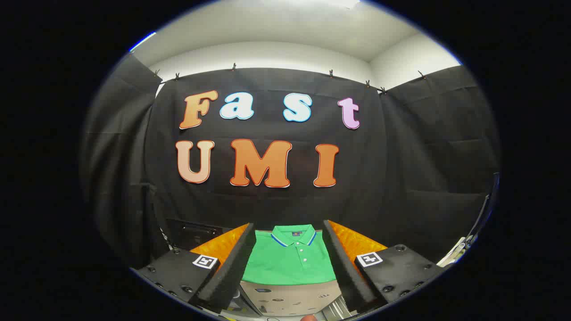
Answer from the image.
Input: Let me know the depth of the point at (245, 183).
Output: The distance between the lens and the point at (245, 183) is 0.845 metres.
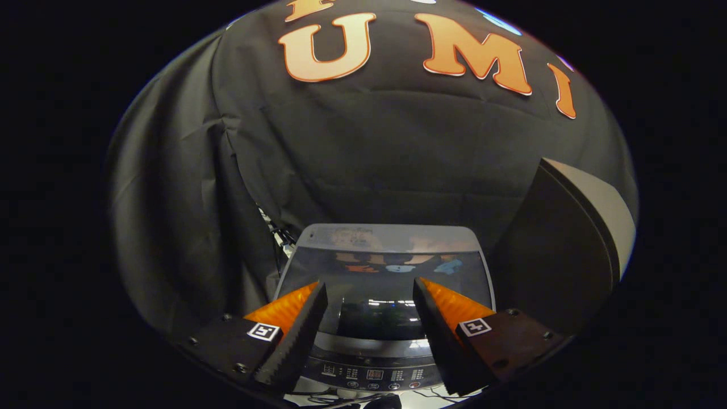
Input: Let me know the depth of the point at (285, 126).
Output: The distance between the lens and the point at (285, 126) is 0.564 metres.
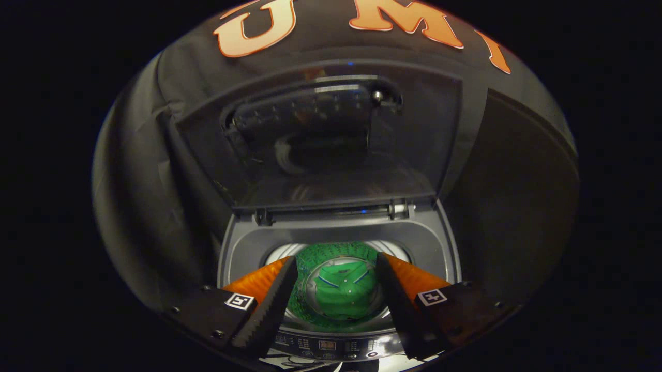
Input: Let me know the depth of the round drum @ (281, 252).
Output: The distance between the lens and the round drum @ (281, 252) is 0.304 metres.
